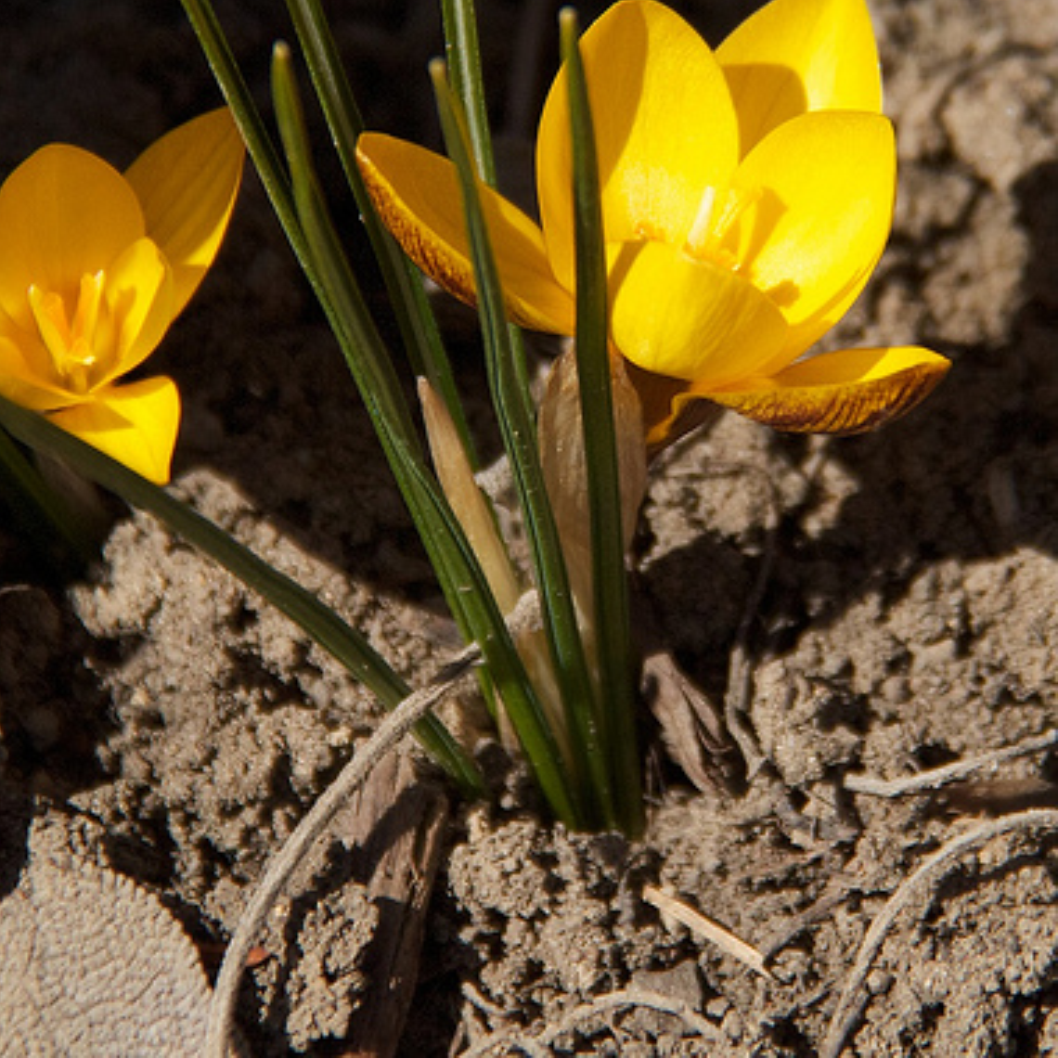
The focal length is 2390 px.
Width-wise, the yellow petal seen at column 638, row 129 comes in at 0.7 inches.
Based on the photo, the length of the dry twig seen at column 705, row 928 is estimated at 0.6 inches.
